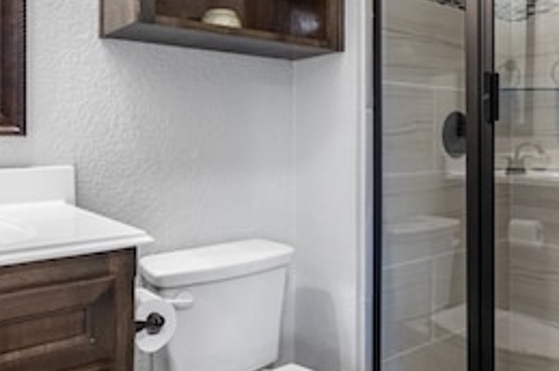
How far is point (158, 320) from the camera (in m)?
1.18
